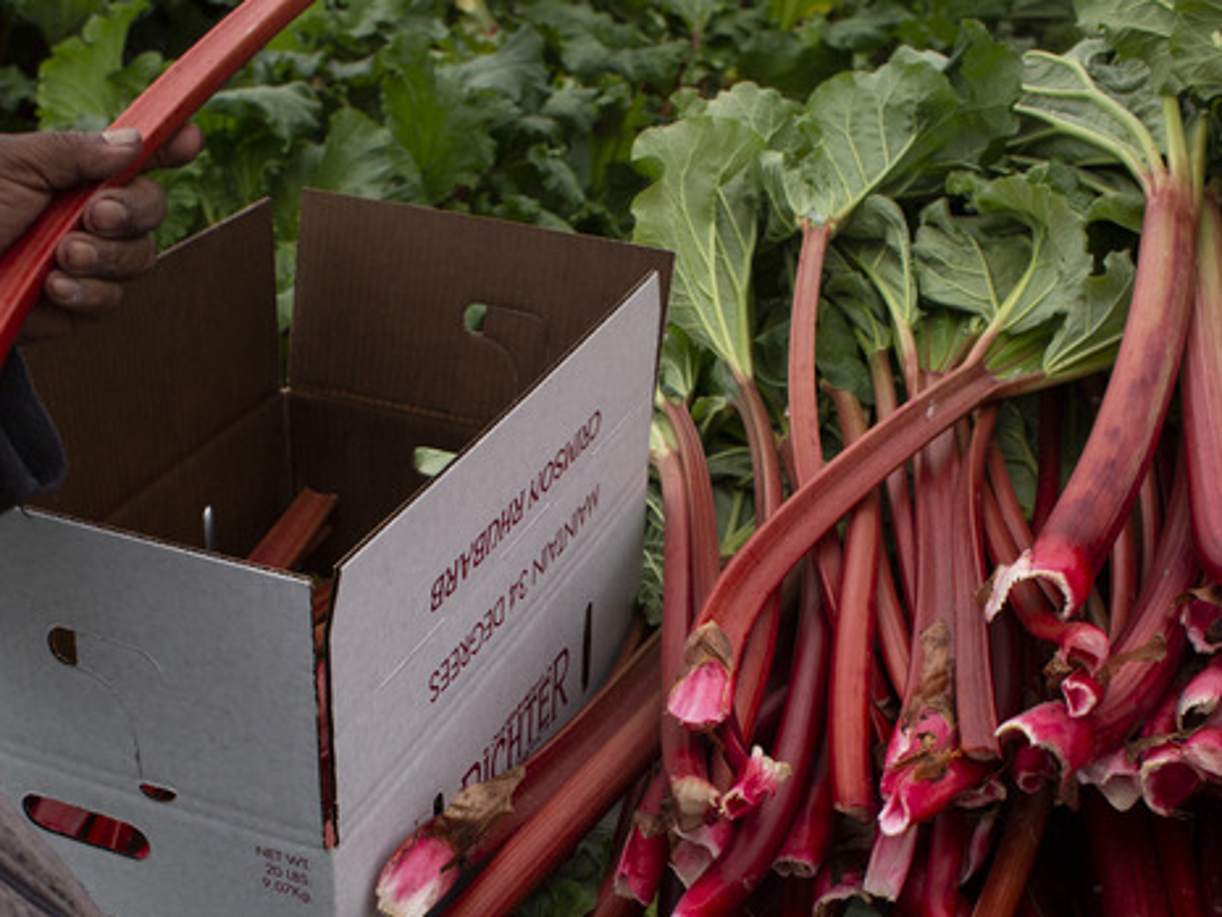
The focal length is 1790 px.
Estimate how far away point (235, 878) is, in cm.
82.4
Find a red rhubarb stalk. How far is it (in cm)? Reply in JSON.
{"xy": [1120, 400], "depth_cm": 91.8}
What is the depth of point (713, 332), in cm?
114.2
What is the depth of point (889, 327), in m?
1.12
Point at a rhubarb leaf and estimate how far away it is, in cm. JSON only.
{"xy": [708, 219], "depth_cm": 115.8}
